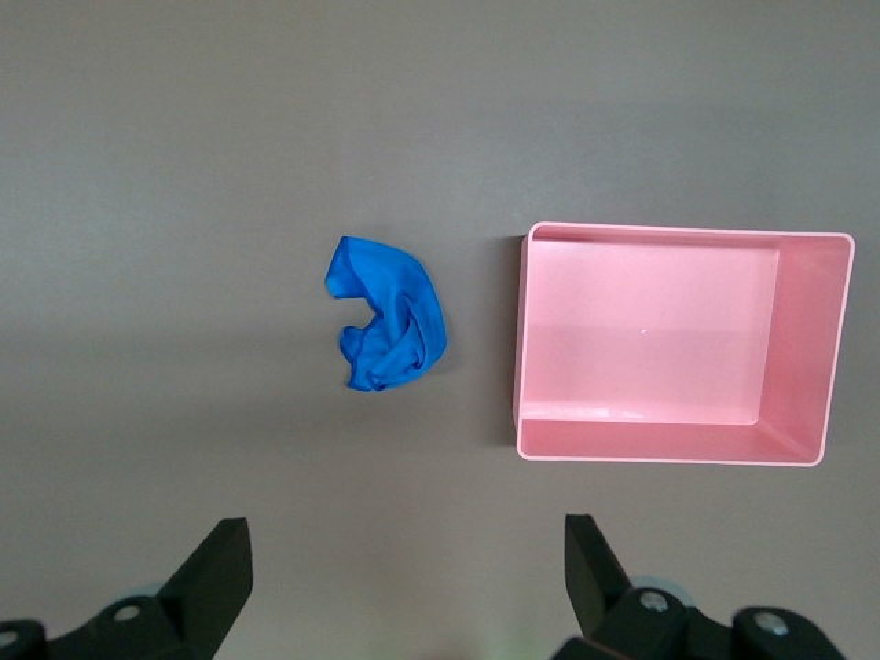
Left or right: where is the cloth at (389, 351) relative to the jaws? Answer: left
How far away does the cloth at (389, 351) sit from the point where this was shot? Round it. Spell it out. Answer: twenty-four inches
